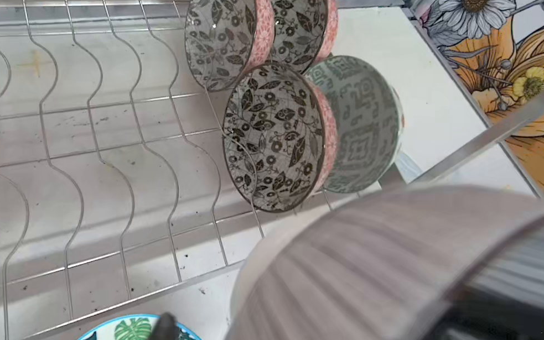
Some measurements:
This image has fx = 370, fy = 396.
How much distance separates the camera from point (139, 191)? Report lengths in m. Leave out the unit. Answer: 0.338
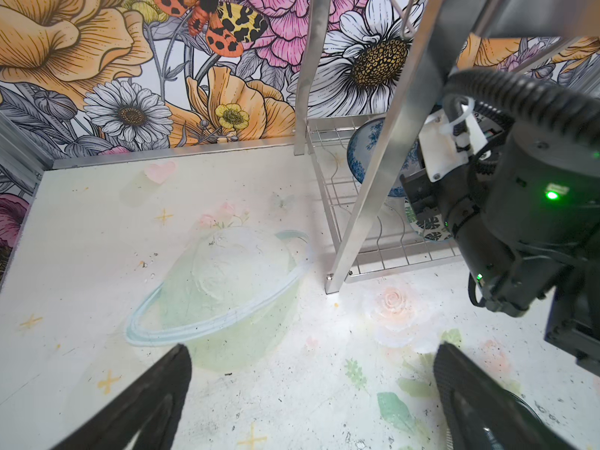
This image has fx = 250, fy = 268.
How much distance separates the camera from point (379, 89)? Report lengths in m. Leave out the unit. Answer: 0.496
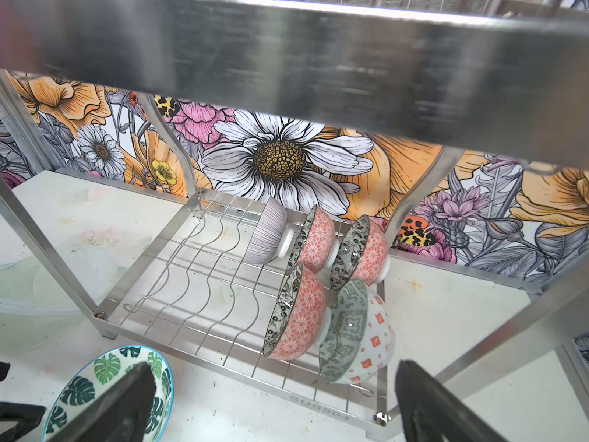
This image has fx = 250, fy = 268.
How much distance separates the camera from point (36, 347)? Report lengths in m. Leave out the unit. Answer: 0.310
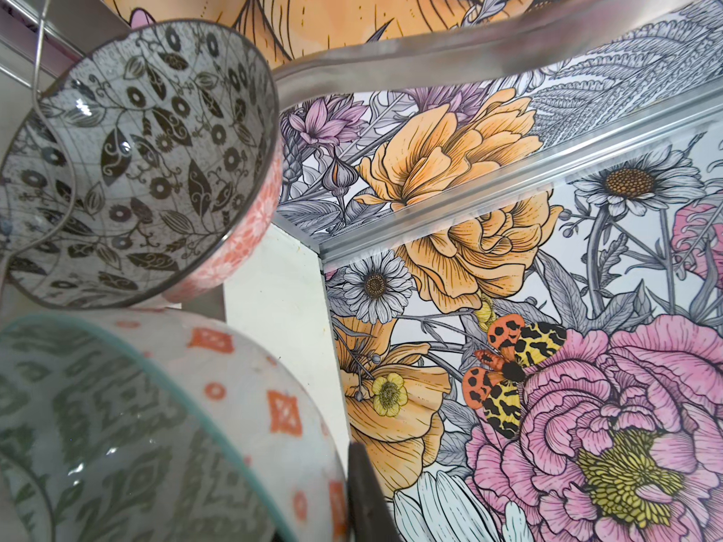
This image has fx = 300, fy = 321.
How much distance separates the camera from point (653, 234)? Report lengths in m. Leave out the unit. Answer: 0.420
